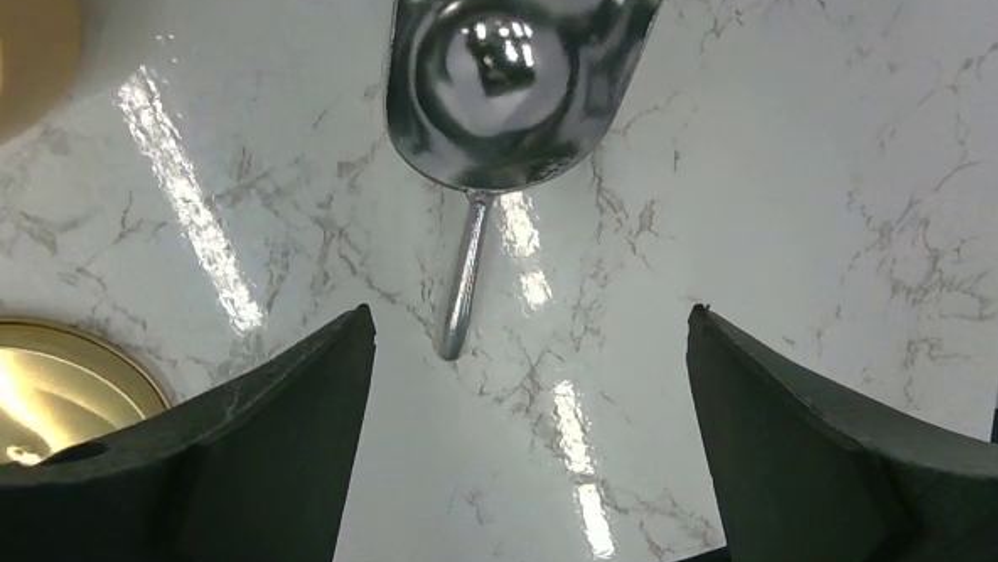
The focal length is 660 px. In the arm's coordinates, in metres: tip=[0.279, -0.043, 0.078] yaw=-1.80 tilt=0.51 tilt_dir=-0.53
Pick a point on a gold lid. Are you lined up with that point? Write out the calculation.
Gold lid: at (73, 390)
Going straight down, the gripper lands at: (494, 219)
Error right in the picture ≈ -0.131 m
Error up in the picture ≈ -0.043 m
Picture right, in the arm's axes = (cos(yaw), sin(yaw)) = (cos(-1.80), sin(-1.80)) = (-0.227, -0.974)
Picture up, in the arm's axes = (-sin(yaw), cos(yaw)) = (0.974, -0.227)
Move = error right · picture right + error up · picture up = -0.131 · (-0.227, -0.974) + (-0.043) · (0.974, -0.227) = (-0.012, 0.137) m
Goal = tip + move = (0.279, -0.043) + (-0.012, 0.137) = (0.267, 0.094) m
Length of the move = √((-0.012)² + 0.137²) = 0.138 m
Lined up (within 0.02 m)? 0.138 ≥ 0.02, so no
